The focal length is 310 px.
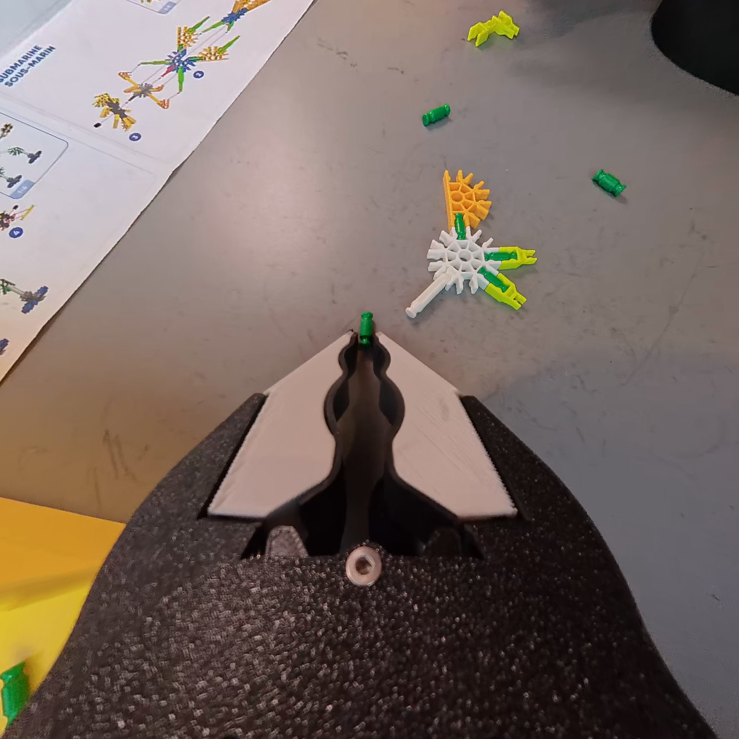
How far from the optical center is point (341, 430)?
144mm

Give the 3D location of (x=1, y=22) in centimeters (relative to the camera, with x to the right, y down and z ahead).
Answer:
(-23.3, -22.0, 19.7)

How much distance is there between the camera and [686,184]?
183mm

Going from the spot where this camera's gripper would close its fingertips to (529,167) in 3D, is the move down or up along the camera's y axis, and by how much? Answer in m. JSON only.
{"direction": "up", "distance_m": 0.107}

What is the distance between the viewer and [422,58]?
209mm

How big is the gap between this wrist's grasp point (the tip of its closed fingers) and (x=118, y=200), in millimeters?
165

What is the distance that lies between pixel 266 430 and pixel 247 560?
3.4cm

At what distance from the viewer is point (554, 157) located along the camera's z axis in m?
0.188

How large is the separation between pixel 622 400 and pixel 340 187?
186 mm

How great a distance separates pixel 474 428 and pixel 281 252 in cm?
13.8

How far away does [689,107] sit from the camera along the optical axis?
0.199 metres

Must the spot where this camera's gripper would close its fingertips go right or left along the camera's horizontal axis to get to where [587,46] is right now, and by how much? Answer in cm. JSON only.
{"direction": "right", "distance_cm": 15.1}

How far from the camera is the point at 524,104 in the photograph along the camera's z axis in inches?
7.84

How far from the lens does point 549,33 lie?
217 mm

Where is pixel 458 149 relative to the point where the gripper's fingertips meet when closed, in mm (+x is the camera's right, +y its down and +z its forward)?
(54, -120, 36)

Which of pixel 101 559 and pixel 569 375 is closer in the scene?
pixel 101 559

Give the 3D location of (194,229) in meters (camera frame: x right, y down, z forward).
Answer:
(-0.097, -0.077, 0.172)

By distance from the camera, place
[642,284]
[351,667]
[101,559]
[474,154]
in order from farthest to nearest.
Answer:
[474,154], [642,284], [101,559], [351,667]

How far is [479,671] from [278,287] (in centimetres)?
16.0

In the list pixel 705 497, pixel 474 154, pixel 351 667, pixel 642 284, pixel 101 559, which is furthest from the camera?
pixel 474 154

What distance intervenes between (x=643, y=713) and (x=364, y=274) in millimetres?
162

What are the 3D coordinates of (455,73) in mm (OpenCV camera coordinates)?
(57, -197, 206)

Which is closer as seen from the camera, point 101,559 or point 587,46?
point 101,559

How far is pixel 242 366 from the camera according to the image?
0.151m

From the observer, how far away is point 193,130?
190 mm

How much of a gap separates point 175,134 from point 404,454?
236mm

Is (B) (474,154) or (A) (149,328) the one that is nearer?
(A) (149,328)
